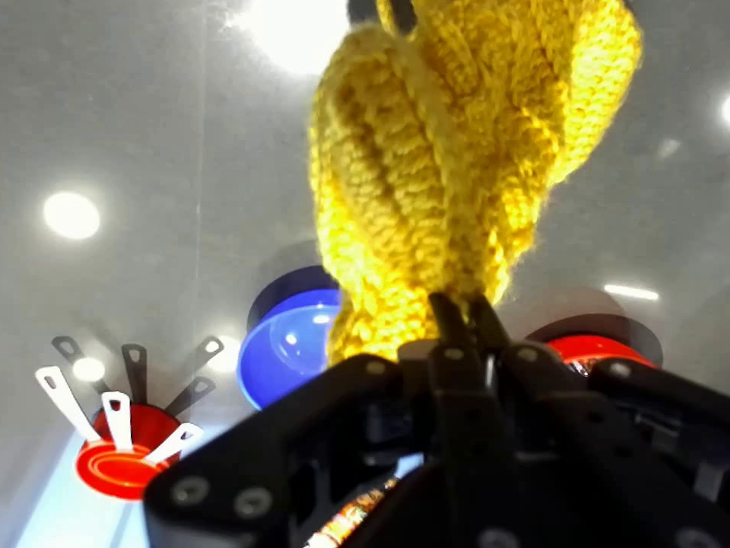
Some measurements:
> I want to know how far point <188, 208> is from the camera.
roughly 15.4 in
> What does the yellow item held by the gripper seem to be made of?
It seems to be made of knitted yarn.
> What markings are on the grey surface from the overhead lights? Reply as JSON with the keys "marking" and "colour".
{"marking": "bright glare spots", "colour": "white"}
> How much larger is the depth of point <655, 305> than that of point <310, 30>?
roughly 5.1 in
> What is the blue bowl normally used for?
It is normally used for holding or serving food.
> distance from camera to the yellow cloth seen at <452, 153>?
roughly 6.5 in
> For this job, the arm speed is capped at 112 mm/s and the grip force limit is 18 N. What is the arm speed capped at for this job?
The arm speed is capped at 112 mm/s.
